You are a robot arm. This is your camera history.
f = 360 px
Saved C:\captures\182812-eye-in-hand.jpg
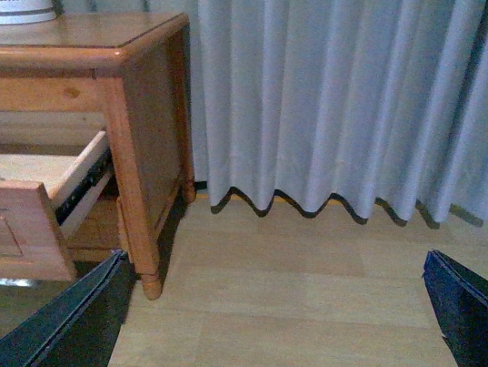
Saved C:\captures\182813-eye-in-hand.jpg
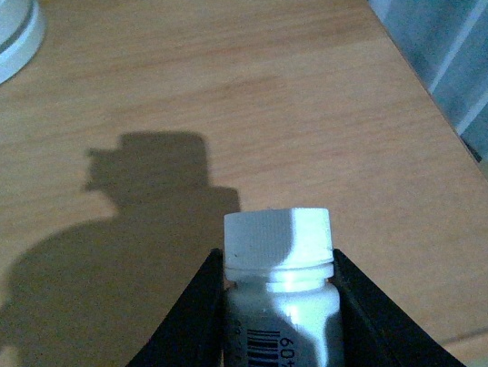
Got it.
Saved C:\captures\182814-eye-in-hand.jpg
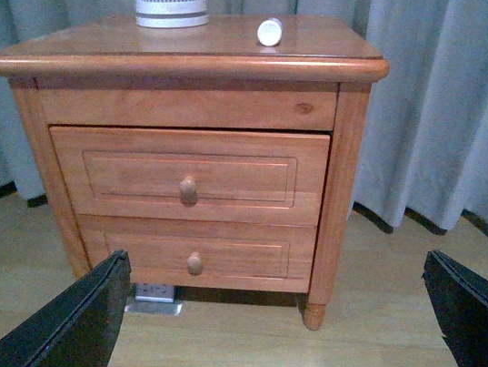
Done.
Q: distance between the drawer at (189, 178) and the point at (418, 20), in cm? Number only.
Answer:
56.5
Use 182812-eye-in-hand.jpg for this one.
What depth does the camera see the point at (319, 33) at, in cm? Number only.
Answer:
78.6
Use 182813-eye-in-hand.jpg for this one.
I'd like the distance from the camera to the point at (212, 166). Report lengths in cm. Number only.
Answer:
20.6
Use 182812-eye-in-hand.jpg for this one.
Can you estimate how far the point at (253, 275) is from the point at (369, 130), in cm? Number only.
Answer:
44.5
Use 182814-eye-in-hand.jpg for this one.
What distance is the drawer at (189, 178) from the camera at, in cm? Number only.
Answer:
51.7
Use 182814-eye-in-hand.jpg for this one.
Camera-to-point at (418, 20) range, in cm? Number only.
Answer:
71.2
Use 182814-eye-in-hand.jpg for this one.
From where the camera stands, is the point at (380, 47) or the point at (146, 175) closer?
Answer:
point at (146, 175)
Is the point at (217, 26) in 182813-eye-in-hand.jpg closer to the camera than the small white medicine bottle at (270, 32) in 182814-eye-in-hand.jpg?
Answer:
Yes
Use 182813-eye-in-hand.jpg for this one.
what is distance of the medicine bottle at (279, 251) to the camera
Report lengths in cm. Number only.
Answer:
7.9
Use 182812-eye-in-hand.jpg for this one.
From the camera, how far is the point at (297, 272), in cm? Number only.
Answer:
83.7
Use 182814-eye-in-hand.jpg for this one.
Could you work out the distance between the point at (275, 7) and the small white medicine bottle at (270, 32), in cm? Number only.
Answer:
35.1
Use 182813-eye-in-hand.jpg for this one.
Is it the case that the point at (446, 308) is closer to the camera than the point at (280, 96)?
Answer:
Yes
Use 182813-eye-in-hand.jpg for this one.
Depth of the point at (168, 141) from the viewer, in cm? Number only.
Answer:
21.6
